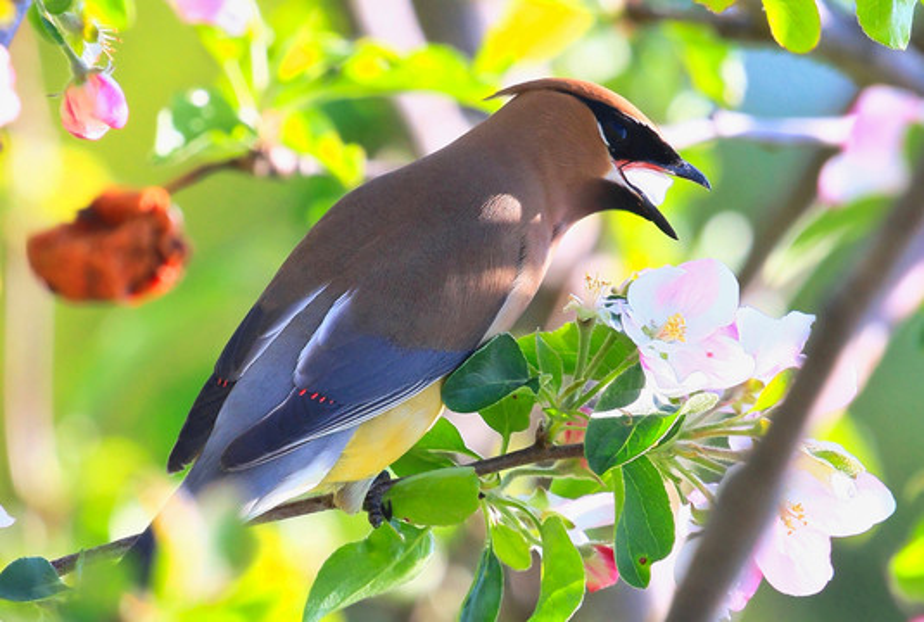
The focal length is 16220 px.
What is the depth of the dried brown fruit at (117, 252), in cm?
362.3
